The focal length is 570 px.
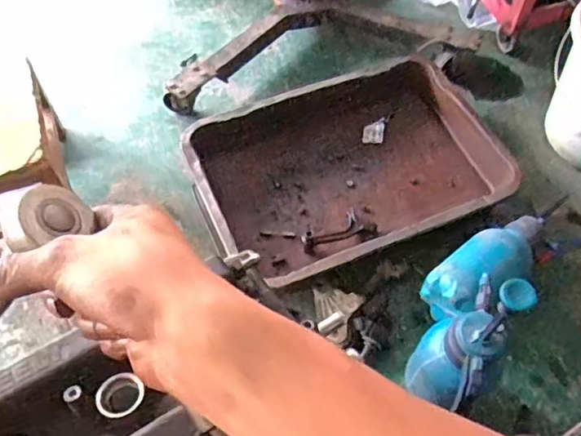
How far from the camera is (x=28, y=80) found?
117.1 cm

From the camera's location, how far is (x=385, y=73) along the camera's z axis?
1.388 metres

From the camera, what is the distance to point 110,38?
5.365ft

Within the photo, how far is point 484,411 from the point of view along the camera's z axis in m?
1.094

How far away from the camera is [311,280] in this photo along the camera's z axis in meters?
1.205

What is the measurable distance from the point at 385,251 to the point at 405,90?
1.494 feet

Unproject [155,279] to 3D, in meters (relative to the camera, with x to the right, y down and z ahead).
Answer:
(-0.055, 0.025, 0.233)

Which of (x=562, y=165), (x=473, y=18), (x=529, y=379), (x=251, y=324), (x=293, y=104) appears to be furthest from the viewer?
(x=473, y=18)

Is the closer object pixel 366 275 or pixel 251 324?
pixel 251 324

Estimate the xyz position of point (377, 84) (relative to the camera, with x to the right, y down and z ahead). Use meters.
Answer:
(0.214, -0.327, 1.398)

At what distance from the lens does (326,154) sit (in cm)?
134.8

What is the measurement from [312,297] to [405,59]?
0.682m

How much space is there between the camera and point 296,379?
0.715ft

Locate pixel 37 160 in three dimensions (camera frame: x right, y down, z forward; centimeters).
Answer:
(-45.8, -10.4, 104.9)

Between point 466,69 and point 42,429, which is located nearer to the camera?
point 42,429

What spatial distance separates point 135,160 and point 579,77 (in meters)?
1.029

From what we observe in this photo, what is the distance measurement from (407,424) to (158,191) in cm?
116.5

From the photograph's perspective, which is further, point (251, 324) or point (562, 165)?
point (562, 165)

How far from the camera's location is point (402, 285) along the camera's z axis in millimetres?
1191

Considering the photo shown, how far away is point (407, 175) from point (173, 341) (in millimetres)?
1197

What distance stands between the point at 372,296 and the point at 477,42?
0.776m

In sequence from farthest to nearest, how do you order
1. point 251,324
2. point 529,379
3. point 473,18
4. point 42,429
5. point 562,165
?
point 473,18 > point 562,165 > point 529,379 > point 42,429 > point 251,324

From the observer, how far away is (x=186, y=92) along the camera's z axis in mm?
1336
